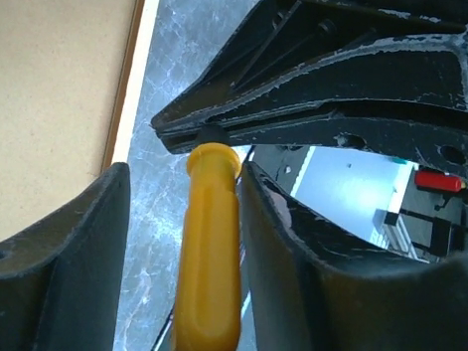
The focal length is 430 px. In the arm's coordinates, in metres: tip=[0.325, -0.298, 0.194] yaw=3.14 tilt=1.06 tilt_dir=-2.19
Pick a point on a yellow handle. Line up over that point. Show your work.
Yellow handle: at (208, 304)
Where the gripper would land: (184, 168)
Gap right in the picture ~ -0.030 m, after correcting for the viewing angle (in raw pixels, the point is right of the landing spot)
Gap up in the picture ~ -0.023 m
Picture right, in the arm's axes = (cos(yaw), sin(yaw)) = (cos(3.14), sin(3.14)) = (-1.000, 0.002)
Picture up, in the arm's axes = (-sin(yaw), cos(yaw)) = (-0.002, -1.000)
Move = gap right * picture right + gap up * picture up = -0.030 * (-1.000, 0.002) + (-0.023) * (-0.002, -1.000) = (0.030, 0.023) m
New position = tip + move = (0.325, -0.298) + (0.030, 0.023) = (0.355, -0.275) m
Distance to move = sqrt(0.030**2 + 0.023**2) = 0.038 m
Lined up before the move (within 0.02 m)? 0.038 >= 0.02, so no
